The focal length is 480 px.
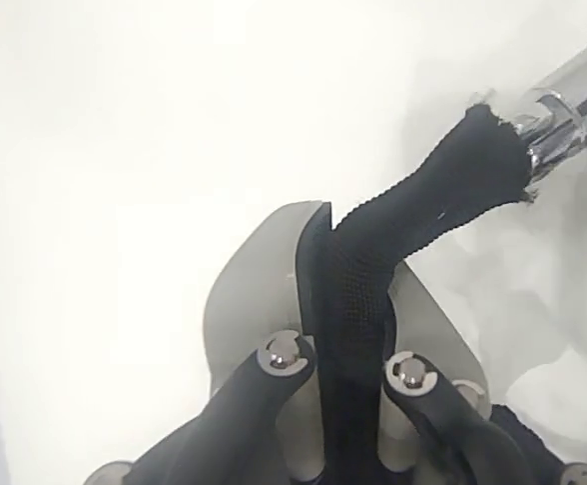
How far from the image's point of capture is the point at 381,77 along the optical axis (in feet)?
0.505

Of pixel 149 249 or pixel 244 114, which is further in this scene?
pixel 149 249

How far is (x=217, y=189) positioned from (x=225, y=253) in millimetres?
28

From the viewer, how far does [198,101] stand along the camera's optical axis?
0.201 m

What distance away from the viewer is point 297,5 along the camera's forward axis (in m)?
0.165

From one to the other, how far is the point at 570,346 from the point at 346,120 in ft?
0.340

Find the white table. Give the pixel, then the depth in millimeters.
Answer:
(156, 23), 205 millimeters

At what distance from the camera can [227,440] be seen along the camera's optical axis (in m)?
0.077

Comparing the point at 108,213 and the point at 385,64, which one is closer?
the point at 385,64

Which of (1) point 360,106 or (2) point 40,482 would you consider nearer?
(1) point 360,106

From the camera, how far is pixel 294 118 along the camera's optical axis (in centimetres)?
17.7

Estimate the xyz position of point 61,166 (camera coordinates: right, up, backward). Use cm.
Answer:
(-12.2, 4.0, -26.6)

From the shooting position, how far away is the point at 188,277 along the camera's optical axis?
230 mm

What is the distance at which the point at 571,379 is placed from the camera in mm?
139

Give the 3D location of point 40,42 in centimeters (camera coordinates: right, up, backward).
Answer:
(-12.7, 10.0, -25.3)

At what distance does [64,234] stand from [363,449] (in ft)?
0.762

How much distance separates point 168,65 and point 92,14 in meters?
0.053

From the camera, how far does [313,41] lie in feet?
0.542
